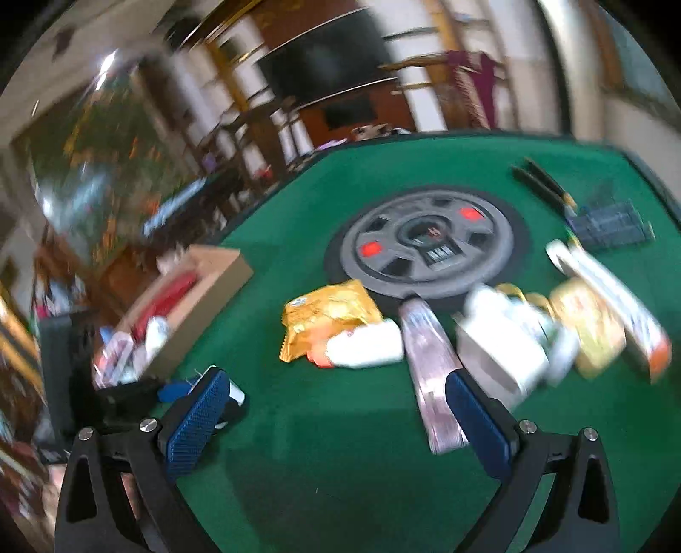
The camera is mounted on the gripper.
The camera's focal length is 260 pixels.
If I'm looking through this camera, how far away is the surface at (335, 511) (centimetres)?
approximately 11.7 cm

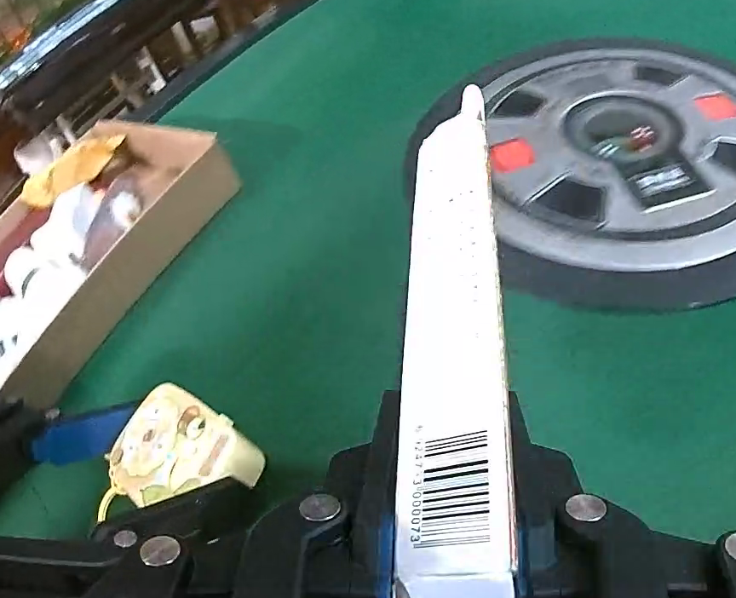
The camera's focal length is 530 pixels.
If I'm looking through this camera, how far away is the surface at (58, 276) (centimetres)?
approximately 26.3 cm

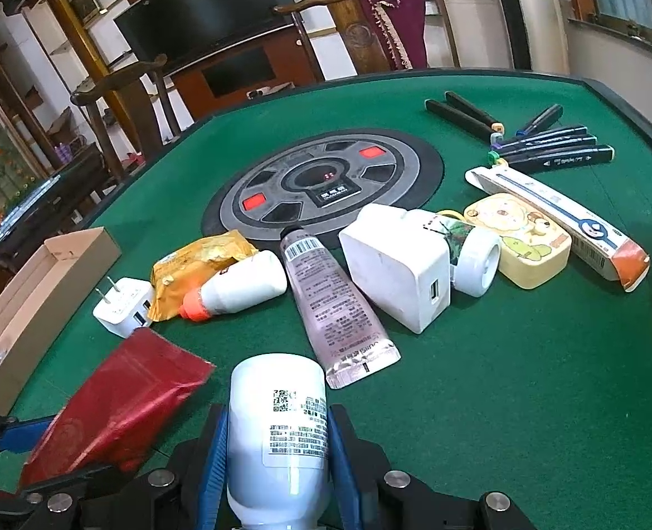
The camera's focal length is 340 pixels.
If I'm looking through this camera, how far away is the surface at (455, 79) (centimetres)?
approximately 50.1 cm

